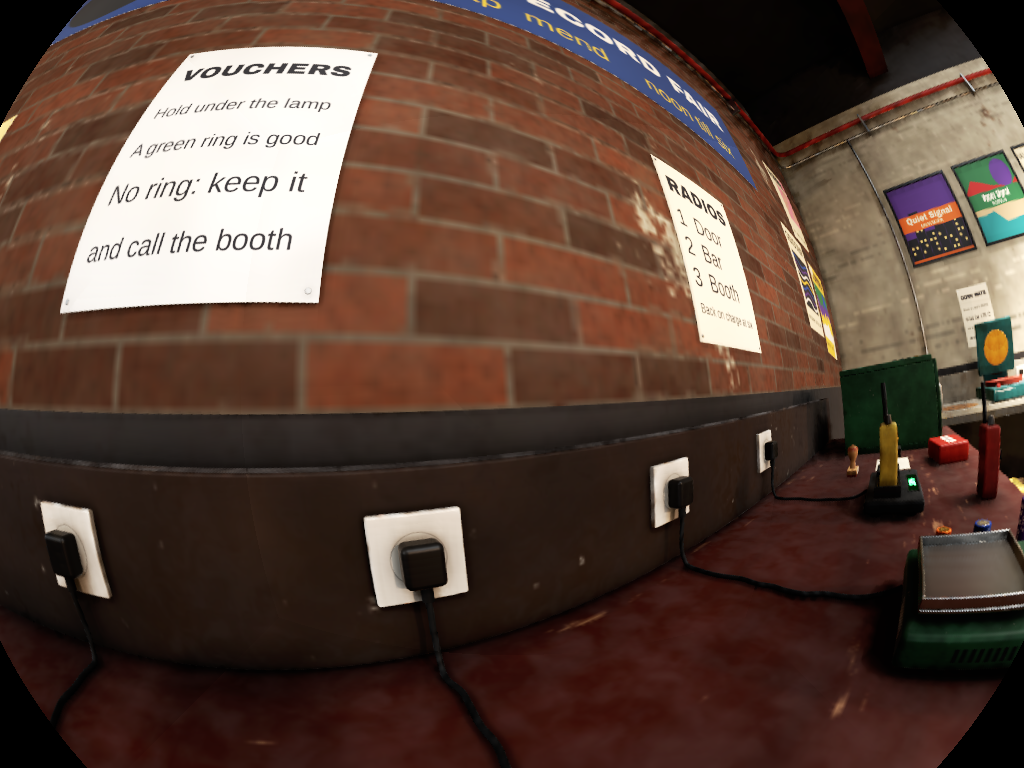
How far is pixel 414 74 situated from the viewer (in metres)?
0.390

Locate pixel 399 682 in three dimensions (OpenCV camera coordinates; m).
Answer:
(-0.096, 0.254, 0.205)

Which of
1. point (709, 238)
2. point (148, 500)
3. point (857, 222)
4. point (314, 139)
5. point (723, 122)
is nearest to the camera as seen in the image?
point (148, 500)

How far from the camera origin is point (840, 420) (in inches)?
59.75

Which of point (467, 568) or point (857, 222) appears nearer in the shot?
point (467, 568)

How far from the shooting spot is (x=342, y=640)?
21.9cm

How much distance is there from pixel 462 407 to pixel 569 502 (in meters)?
0.152

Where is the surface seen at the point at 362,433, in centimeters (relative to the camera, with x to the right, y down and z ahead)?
(-14.5, 4.8, 31.2)

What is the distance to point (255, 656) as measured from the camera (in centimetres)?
17.5

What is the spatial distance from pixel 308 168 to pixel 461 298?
0.254 m

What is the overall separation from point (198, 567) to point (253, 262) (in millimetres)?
293

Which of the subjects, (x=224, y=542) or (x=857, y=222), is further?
(x=857, y=222)

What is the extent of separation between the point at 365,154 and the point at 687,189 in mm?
775

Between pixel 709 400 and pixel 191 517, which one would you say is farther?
pixel 709 400

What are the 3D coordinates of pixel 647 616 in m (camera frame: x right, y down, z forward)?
(0.144, 0.247, 0.290)

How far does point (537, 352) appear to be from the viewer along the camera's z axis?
419 mm

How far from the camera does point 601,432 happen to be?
453 mm

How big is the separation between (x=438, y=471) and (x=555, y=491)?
0.126 metres

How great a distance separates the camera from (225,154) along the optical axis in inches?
9.77

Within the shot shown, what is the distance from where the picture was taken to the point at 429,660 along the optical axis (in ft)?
0.796

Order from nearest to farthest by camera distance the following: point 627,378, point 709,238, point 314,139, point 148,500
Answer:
point 148,500
point 314,139
point 627,378
point 709,238

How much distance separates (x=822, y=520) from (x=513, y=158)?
784mm

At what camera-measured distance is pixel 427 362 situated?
35.2 centimetres
